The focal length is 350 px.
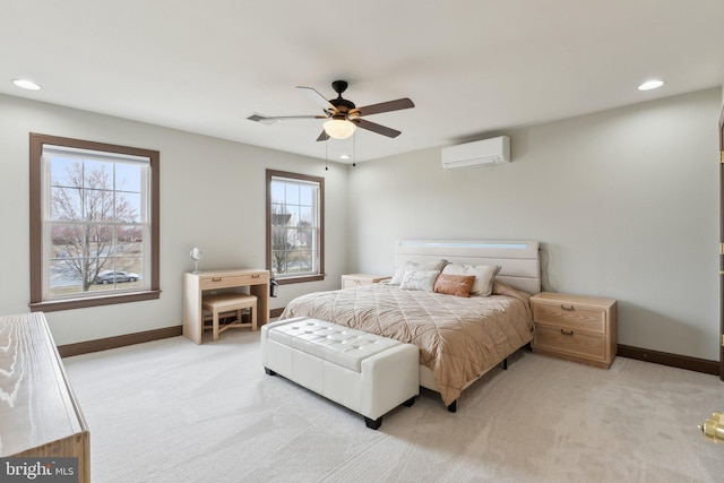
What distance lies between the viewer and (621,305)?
12.2 feet

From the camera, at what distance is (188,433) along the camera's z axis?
2314mm

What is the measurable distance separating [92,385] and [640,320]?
17.1 ft

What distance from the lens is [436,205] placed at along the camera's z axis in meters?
5.25

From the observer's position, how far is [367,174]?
622cm

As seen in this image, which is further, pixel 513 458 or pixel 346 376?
pixel 346 376

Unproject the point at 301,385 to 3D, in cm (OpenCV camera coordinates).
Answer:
(-50, 118, 289)

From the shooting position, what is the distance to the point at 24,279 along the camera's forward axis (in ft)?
11.4

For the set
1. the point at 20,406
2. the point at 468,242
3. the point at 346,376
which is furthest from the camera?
the point at 468,242

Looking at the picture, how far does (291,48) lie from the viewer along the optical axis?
2.48 metres

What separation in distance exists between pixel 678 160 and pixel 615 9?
2100mm

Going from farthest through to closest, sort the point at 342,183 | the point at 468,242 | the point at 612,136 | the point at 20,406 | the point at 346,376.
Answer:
the point at 342,183 → the point at 468,242 → the point at 612,136 → the point at 346,376 → the point at 20,406

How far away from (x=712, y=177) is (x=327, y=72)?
142 inches

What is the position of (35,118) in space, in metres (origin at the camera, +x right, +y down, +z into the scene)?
(-3.23, -1.22, 3.49)

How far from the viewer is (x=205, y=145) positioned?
4.67m

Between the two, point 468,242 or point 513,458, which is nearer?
point 513,458

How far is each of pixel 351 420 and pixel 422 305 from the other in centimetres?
133

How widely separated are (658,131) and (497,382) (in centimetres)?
292

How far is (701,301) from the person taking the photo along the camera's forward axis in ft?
10.8

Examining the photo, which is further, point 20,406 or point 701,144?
point 701,144

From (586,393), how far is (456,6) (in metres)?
3.04

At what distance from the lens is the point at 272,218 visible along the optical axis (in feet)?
18.0

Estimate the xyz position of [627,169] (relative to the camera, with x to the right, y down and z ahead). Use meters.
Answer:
(2.74, -0.75, 3.65)
